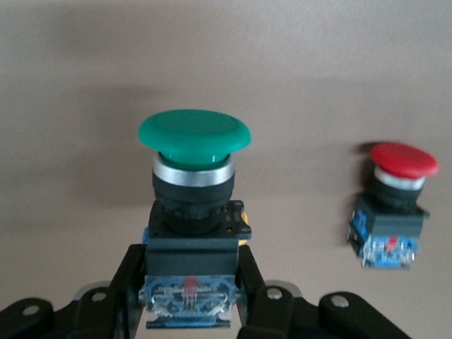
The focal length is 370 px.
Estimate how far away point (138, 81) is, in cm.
21.6
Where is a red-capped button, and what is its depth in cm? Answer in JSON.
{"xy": [402, 161], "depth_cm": 21.2}
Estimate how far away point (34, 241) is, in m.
0.246
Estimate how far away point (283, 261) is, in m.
0.260
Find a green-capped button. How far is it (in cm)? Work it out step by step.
Position in the image: (194, 138)
Edges: (140, 139), (250, 139)
Span in pixels = 250 - 140 = 110 px
Physical span ≈ 3.7 cm
Distance from the camera = focal length · physical span / span in pixels = 370 · 3.7 / 110 = 12.4 cm
